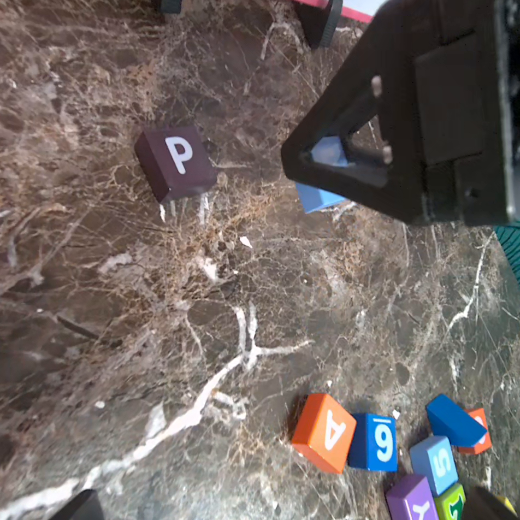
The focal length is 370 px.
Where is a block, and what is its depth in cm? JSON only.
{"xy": [324, 432], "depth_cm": 19.7}
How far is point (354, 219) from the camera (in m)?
0.28
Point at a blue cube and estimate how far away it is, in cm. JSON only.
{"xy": [433, 453], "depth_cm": 25.3}
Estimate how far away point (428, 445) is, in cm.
25.8
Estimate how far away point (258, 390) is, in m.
0.20
